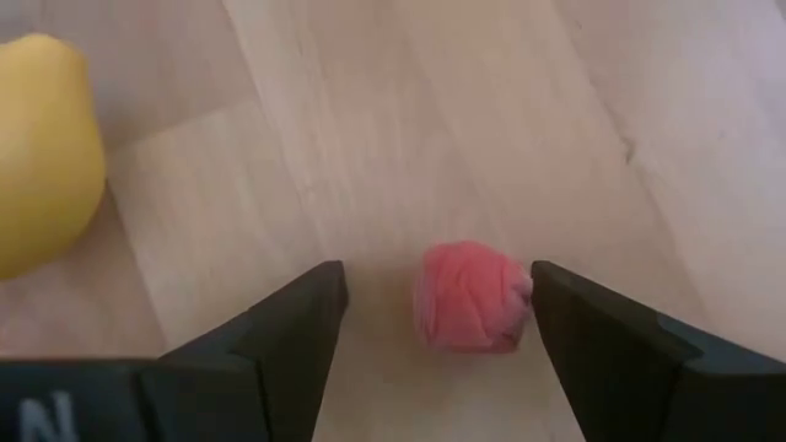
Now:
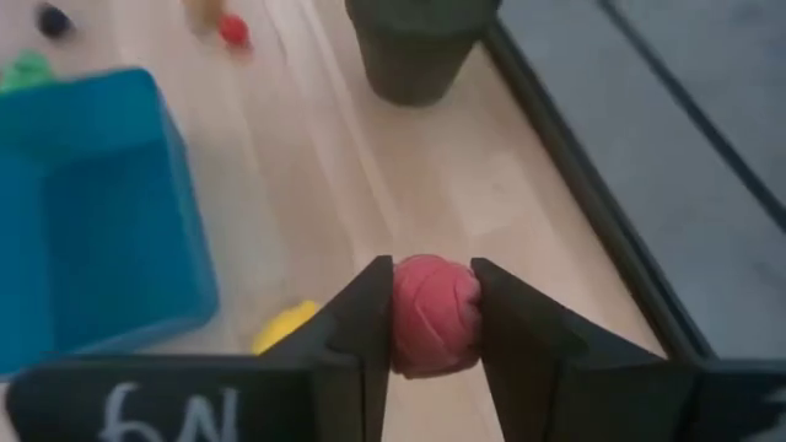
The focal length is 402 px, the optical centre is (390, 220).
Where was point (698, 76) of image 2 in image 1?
out of view
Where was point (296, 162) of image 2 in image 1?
out of view
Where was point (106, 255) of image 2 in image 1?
out of view
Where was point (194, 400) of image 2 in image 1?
on the gripper
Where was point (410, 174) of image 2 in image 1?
out of view
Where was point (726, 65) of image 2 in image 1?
out of view
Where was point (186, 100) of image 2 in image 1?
out of view
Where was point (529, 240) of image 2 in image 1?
out of view
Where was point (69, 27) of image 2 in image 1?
out of view
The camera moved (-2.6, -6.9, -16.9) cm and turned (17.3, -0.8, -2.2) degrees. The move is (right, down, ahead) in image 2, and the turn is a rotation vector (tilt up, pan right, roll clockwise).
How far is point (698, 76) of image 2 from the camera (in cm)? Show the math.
Match in image 1: out of view, so can't triangulate
Estimated depth: about 131.3 cm
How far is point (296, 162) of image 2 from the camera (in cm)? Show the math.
Match in image 1: out of view, so can't triangulate
Estimated depth: about 34.1 cm
